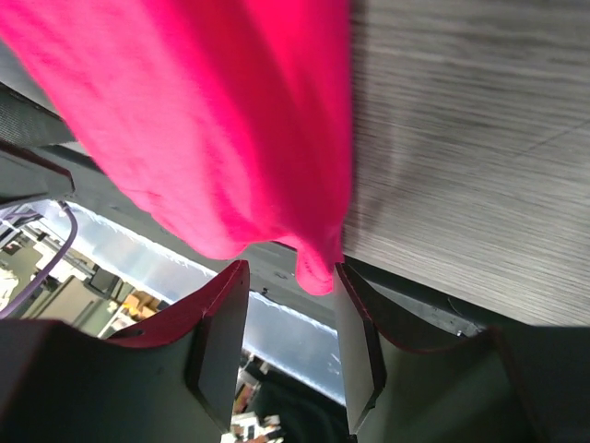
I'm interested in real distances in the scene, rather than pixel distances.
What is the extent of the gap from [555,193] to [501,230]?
0.02 metres

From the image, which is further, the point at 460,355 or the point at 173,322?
the point at 173,322

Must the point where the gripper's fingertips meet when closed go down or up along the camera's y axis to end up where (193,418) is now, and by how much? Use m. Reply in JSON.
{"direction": "down", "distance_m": 0.023}

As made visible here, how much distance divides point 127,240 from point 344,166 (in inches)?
15.65

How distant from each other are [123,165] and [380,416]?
0.16m

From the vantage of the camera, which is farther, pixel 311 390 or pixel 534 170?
pixel 311 390

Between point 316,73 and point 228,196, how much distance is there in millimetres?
58

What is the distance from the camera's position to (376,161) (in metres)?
0.12

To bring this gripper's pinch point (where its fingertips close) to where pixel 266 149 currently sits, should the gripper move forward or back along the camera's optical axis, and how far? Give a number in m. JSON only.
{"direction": "back", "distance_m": 0.037}

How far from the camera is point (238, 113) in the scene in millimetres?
105

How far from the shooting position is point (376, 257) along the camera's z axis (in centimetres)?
17.7

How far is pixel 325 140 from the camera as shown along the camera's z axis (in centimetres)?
11.4

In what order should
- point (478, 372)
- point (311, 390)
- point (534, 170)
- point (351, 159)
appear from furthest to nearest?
point (311, 390), point (351, 159), point (534, 170), point (478, 372)

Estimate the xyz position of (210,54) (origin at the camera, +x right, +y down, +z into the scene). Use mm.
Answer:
(-23, -44, 95)

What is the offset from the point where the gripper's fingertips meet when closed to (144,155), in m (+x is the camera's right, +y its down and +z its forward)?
(-0.064, -0.047, 0.009)

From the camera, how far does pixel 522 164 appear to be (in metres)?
0.10

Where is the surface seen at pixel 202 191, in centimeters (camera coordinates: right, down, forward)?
(-3.7, -1.2, 14.2)

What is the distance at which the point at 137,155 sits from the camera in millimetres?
163

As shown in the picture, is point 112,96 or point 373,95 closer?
point 373,95

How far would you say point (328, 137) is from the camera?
114 millimetres

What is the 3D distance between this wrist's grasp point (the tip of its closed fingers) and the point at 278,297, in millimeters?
162

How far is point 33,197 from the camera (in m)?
0.19

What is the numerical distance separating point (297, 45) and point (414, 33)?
2.9cm

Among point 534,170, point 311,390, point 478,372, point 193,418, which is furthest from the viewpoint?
point 311,390

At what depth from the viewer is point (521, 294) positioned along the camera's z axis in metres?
0.14

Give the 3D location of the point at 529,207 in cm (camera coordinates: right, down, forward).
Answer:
(6.9, -0.4, 10.6)

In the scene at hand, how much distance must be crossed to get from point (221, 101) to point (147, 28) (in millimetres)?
27
